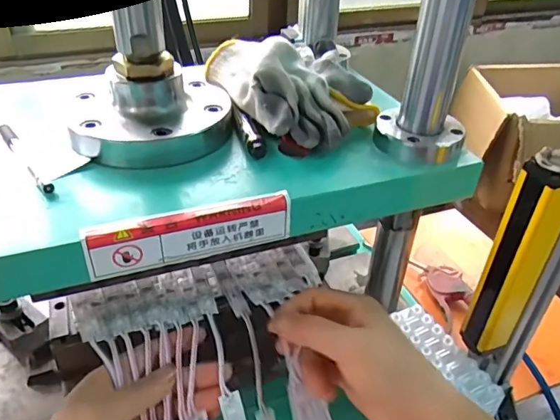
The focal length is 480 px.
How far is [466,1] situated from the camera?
35.3 centimetres

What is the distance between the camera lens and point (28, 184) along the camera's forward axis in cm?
36.9

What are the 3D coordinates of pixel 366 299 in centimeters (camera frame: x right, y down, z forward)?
(6.6, 6.8, 36.8)

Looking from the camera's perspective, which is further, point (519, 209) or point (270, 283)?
point (270, 283)

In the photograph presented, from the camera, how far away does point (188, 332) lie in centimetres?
37.5

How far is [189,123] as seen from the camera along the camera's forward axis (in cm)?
41.2

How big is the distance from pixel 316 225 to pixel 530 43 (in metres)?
1.445

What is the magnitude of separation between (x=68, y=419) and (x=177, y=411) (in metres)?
0.072

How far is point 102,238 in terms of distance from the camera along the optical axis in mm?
316

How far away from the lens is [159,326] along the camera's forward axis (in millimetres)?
378

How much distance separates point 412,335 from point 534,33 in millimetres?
1373

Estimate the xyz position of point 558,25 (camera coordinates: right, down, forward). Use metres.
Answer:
(0.855, -0.568, 1.492)

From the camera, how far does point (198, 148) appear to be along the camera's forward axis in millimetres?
421

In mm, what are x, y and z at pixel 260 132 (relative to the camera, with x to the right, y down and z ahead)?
(-17, -67, 414)

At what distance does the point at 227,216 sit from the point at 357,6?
106.7 centimetres

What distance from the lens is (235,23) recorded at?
1139 millimetres

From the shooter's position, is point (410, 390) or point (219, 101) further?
point (219, 101)

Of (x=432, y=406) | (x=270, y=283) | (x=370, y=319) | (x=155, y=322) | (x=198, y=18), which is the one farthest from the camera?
(x=198, y=18)

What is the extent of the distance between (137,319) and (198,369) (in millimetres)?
72

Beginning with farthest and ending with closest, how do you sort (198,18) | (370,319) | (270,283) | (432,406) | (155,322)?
1. (198,18)
2. (270,283)
3. (155,322)
4. (370,319)
5. (432,406)

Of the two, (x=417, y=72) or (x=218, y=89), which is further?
(x=218, y=89)

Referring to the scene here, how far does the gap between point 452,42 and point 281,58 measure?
14.9cm

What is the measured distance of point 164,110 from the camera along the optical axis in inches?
16.34
